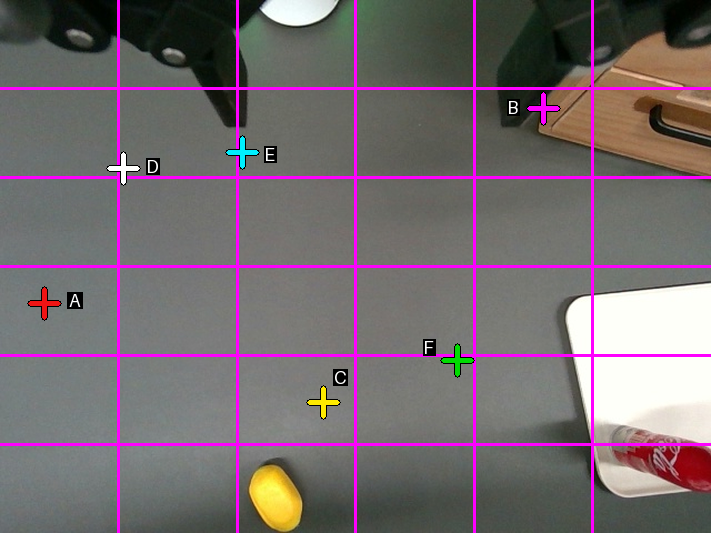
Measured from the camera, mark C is 59.2 cm away.
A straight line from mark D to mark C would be 47.3 cm long.
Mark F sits 60.5 cm from the camera.
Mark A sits 62.1 cm from the camera.
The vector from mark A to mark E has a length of 36.7 cm.
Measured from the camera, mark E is 67.1 cm away.
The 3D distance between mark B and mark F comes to 41.0 cm.
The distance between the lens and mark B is 65.8 cm.
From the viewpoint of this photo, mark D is 66.6 cm away.
